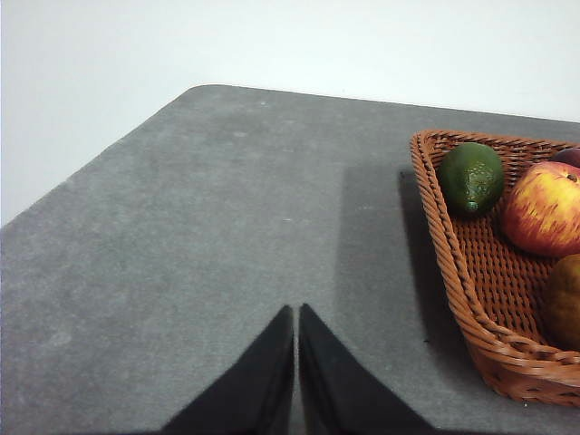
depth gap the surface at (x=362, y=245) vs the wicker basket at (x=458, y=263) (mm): 110
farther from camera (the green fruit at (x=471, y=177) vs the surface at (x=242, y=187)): surface at (x=242, y=187)
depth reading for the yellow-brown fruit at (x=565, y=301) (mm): 248
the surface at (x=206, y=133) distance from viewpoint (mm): 531
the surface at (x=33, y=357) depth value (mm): 236
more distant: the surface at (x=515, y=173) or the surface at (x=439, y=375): surface at (x=515, y=173)
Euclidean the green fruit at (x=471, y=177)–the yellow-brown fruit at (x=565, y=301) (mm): 137
